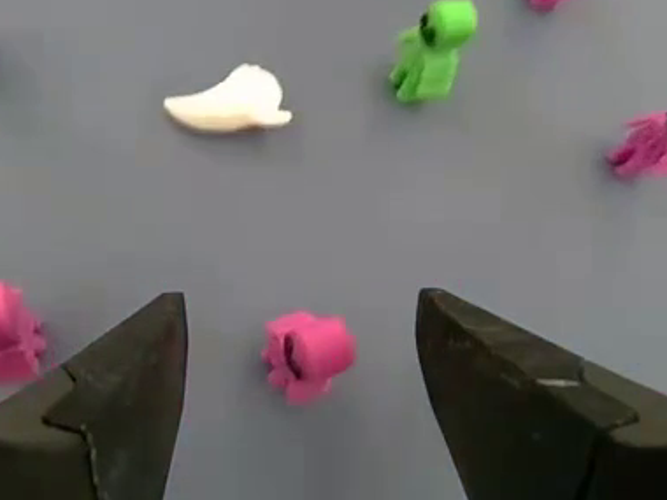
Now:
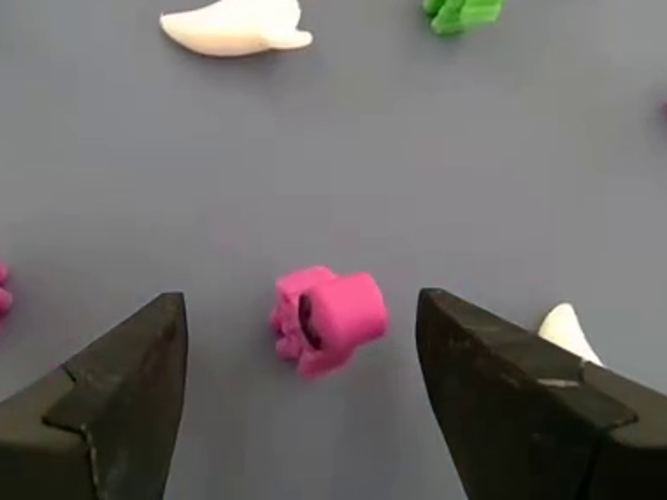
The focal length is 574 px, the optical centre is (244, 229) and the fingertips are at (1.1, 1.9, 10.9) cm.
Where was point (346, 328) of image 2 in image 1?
[324, 361]
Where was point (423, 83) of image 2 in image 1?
[391, 147]
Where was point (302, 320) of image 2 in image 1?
[287, 355]
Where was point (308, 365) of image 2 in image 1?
[293, 394]
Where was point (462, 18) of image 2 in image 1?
[418, 94]
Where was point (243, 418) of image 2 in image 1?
[239, 440]
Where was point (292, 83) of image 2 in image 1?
[277, 152]
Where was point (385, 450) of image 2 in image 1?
[361, 466]
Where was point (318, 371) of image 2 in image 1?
[302, 398]
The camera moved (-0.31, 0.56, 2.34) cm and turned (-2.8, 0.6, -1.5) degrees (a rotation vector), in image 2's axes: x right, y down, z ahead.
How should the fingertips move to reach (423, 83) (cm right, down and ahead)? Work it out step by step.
Match in image 1: (391, 147)
Lens distortion: small
With the camera's turn undone = (391, 147) rotated by (2.8, -0.6, 1.5) degrees = (388, 122)
Disparity in y = 122 − 83 = 39 px
Pixels from centre = 122 − 229 = -107 px
Depth = (focal length × move down − pixels from centre × move ahead) ÷ disparity = (574 × 0.56 − (-107) × 2.34) ÷ 39 = (321.44 − (-250.38)) ÷ 39 = 571.82 ÷ 39 = 14.7 cm
Right of the camera = (x − centre x) × depth ÷ focal length = (423 − 244) × 14.7 ÷ 574 = 4.6 cm
Down from the camera = (y − centre y) × depth ÷ focal length = (83 − 229) × 14.7 ÷ 574 = -3.7 cm
Offset = (right, down, depth) − fingertips = (4.6, -3.7, 14.7) − (1.1, 1.9, 10.9) = (3.5, -5.6, 3.8) cm
If I closed now, would that point be between the fingertips? no
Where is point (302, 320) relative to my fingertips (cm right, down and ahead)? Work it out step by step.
Match in image 1: (287, 355)
Lens distortion: small
With the camera's turn undone = (287, 355) rotated by (2.8, -0.6, 1.5) degrees = (278, 327)
Disparity in x = 278 − 302 = -24 px
Pixels from centre = 278 − 244 = 34 px
Depth = (focal length × move right − pixels from centre × move ahead) ÷ disparity = (574 × (-0.31) − 34 × 2.34) ÷ (-24) = (-177.94 − 79.56) ÷ (-24) = -257.5 ÷ (-24) = 10.7 cm
Right of the camera = (x − centre x) × depth ÷ focal length = (302 − 244) × 10.7 ÷ 574 = 1.1 cm
Down from the camera = (y − centre y) × depth ÷ focal length = (320 − 229) × 10.7 ÷ 574 = 1.7 cm
Offset = (right, down, depth) − fingertips = (1.1, 1.7, 10.7) − (1.1, 1.9, 10.9) = (0.0, -0.2, -0.2) cm
If I closed now, would that point be between the fingertips? yes
